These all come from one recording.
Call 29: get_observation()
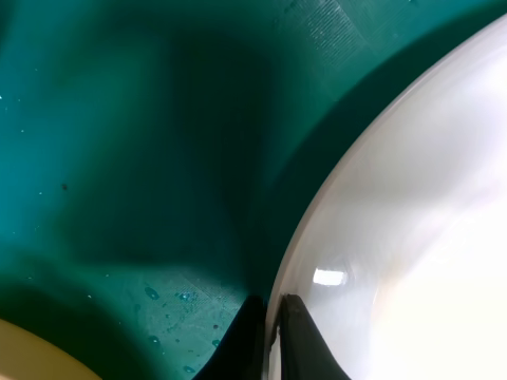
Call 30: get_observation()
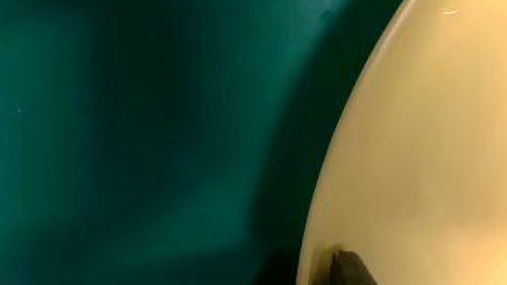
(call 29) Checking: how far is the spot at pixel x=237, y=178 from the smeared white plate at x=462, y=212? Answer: Around 6.1 cm
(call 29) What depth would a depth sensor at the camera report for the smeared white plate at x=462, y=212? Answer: Around 8.9 cm
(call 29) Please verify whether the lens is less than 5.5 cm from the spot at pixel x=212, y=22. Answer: No
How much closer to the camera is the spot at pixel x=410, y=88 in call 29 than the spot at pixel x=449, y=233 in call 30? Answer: 2.2 cm
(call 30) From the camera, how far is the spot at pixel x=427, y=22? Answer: Around 8.8 cm
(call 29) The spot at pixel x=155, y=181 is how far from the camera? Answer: Around 8.6 cm
